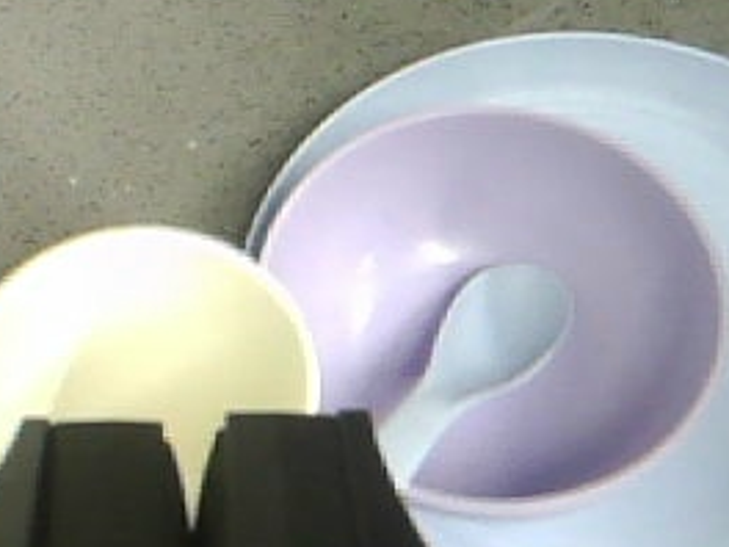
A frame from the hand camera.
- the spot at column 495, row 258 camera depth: 468 mm
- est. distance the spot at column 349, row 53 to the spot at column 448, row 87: 58 mm
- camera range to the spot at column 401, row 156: 443 mm
